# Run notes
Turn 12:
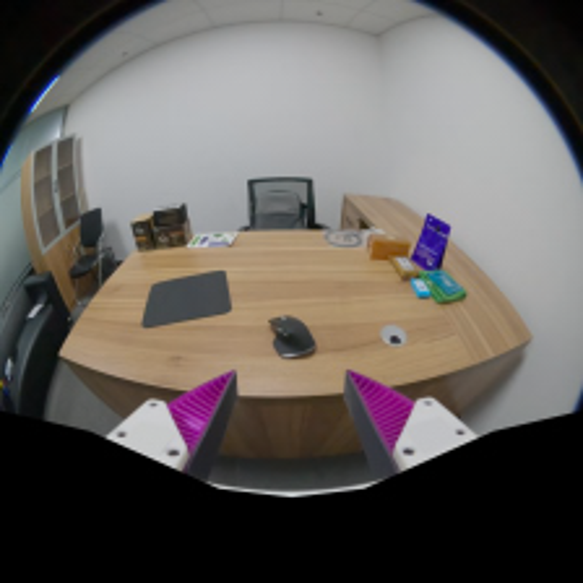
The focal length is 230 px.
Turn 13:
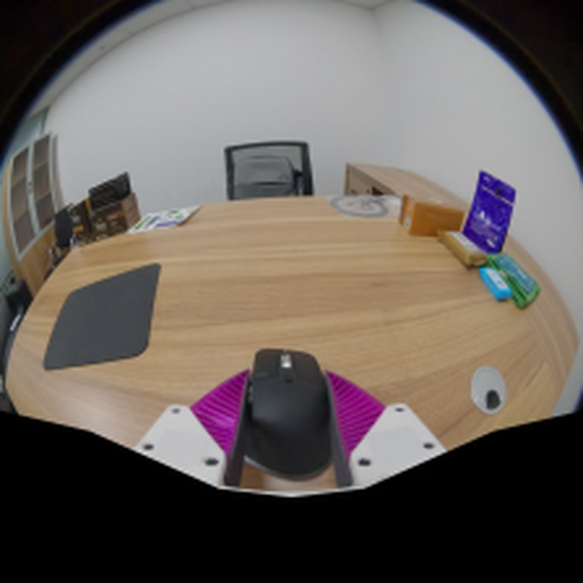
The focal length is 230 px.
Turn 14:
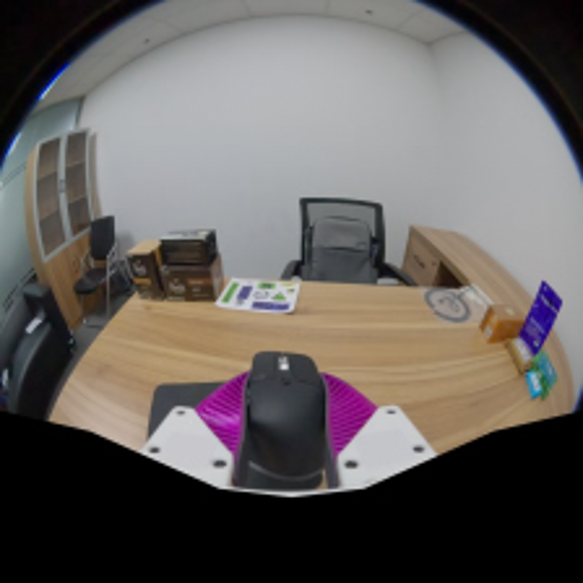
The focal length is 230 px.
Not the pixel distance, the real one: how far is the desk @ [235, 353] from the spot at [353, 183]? I get 1518 millimeters.
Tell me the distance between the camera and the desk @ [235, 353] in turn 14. 428 millimeters.
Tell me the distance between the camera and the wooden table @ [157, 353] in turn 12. Close to 439 millimeters.
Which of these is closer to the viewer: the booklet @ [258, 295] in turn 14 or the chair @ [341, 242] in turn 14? Should be the booklet.
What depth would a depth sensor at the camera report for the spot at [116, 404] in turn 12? It's 497 millimeters away.
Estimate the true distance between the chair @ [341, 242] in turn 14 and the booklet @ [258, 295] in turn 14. Just about 540 millimeters.
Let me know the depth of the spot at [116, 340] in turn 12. Maybe 452 millimeters.
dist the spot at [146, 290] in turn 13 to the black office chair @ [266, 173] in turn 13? roughly 822 millimeters
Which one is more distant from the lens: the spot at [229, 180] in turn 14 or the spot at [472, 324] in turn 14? The spot at [229, 180] in turn 14 is further.
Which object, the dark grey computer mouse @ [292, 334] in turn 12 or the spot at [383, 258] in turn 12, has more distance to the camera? the spot at [383, 258] in turn 12
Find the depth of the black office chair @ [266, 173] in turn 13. Looks like 924 millimeters.
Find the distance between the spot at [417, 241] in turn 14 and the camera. Around 1174 millimeters.
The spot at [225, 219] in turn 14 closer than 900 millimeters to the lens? No.
